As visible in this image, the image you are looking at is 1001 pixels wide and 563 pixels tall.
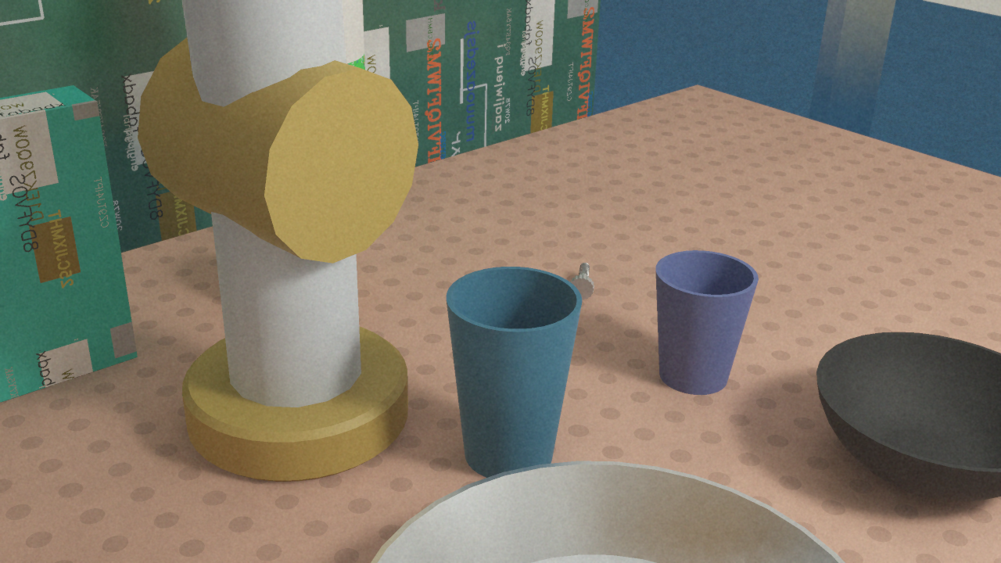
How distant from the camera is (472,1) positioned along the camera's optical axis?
4.158 feet

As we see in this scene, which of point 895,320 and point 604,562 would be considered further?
point 895,320

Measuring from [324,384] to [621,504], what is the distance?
18.7 centimetres

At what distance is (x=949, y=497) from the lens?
0.589m

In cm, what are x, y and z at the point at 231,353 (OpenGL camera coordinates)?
(-15.9, -4.2, -62.6)

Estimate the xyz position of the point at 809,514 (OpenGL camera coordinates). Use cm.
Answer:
(17.5, -13.2, -60.3)

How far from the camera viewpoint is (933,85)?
147.11 inches

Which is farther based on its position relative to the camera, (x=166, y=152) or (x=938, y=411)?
(x=938, y=411)

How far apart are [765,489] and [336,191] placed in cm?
30.1

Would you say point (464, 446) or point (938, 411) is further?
point (938, 411)

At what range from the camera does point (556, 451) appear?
2.128 feet

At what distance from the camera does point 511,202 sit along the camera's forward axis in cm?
98.4

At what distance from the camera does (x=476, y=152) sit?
1.096 m

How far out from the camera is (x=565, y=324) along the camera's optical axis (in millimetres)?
573

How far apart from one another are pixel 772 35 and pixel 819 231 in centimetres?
357.7

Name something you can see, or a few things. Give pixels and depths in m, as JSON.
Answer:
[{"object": "bowl", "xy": [918, 411], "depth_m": 0.681}, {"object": "bolt", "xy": [583, 281], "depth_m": 0.813}]

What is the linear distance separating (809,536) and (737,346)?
197 mm

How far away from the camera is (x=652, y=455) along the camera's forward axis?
647 mm
